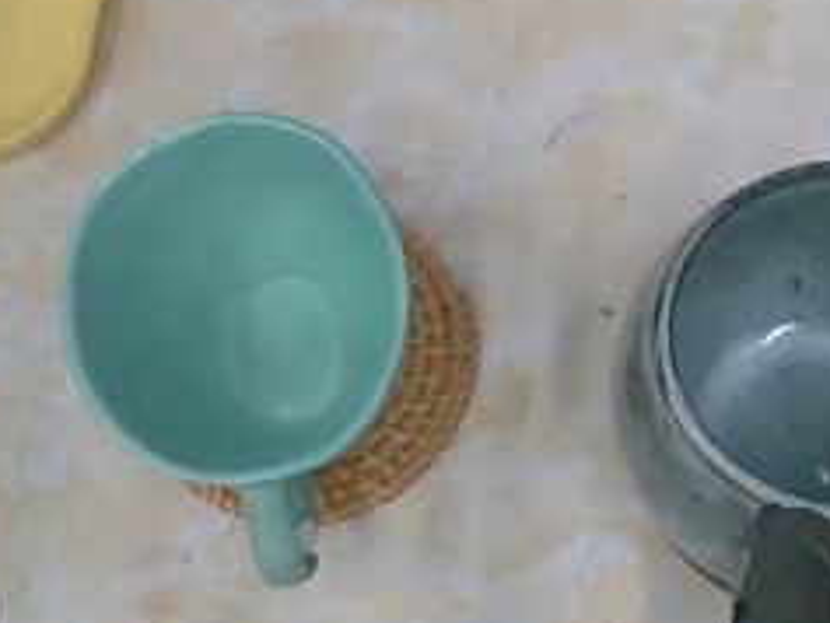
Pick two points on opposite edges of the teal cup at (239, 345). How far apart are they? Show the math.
Actual span ≈ 8.5 cm
Opposite edges: (136, 451), (381, 200)
Apparent span = √((381 - 136)² + (451 - 200)²) = 351 px
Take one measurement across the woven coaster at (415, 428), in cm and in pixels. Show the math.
Actual span ≈ 7.0 cm
Opposite edges: (370, 508), (450, 277)
Apparent span = √((450 - 370)² + (508 - 277)²) = 244 px
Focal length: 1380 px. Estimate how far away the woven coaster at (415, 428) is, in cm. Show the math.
Depth = focal length · actual span / apparent span = 1380 · 7.0 / 244 = 39.6 cm
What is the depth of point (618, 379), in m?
0.320
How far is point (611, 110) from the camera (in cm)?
40.8
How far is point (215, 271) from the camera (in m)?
0.381
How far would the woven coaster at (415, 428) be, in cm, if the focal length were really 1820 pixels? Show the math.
Depth = focal length · actual span / apparent span = 1820 · 7.0 / 244 = 52.2 cm
